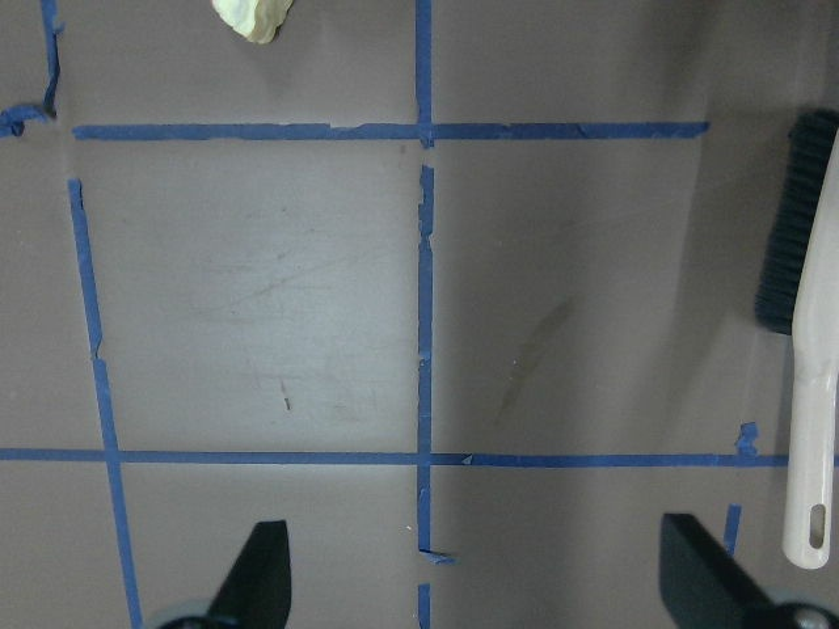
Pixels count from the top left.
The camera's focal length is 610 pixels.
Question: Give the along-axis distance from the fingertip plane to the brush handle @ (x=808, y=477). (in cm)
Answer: 20.5 cm.

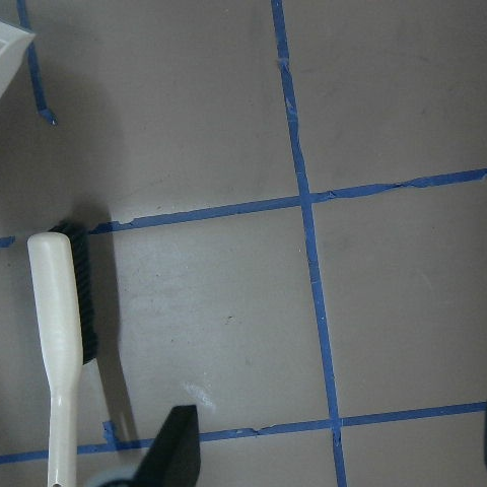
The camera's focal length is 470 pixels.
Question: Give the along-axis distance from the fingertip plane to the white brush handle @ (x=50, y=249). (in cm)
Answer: 27.0 cm.

